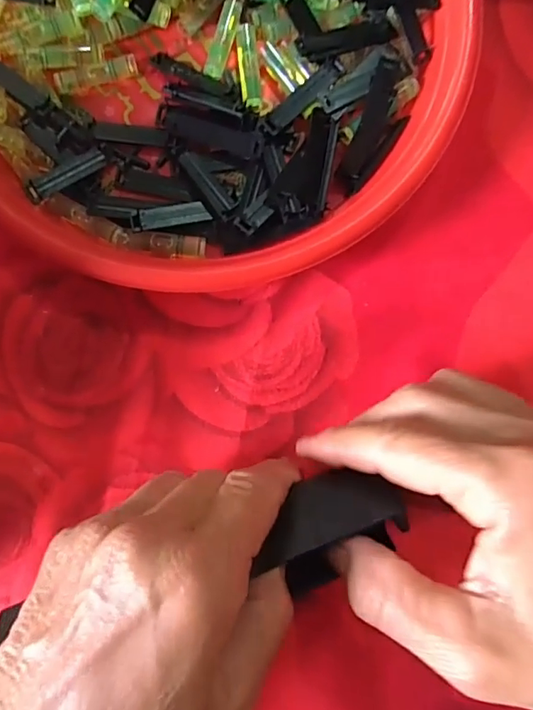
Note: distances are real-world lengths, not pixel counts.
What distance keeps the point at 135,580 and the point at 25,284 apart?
151mm

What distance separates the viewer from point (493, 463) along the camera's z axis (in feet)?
0.552

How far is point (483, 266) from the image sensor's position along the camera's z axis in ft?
0.829

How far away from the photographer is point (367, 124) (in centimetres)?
24.4

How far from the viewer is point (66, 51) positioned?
23.4 centimetres

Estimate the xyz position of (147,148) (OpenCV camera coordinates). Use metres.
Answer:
(-0.060, -0.103, 0.243)

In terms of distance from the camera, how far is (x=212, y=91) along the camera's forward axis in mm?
242

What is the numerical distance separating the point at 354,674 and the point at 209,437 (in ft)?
0.392

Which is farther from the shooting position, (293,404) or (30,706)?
(293,404)

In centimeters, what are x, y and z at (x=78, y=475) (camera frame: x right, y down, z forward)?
(-8.8, 5.5, 23.2)

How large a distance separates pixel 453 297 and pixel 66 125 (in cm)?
20.0

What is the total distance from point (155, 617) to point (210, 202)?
17.1 cm

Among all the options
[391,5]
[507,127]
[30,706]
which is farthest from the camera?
[507,127]

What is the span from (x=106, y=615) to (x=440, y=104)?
242mm

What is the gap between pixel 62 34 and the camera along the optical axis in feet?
0.755

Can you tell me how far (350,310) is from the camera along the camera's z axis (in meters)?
0.244

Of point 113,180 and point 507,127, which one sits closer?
point 113,180

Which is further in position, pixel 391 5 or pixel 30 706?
pixel 391 5

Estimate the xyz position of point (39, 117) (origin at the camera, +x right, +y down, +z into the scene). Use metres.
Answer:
(-0.107, -0.112, 0.223)

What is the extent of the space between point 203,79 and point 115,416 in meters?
0.169

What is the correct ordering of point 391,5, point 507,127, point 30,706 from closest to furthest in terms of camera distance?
point 30,706
point 391,5
point 507,127

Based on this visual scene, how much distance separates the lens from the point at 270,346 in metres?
0.242

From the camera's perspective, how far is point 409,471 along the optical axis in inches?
7.21
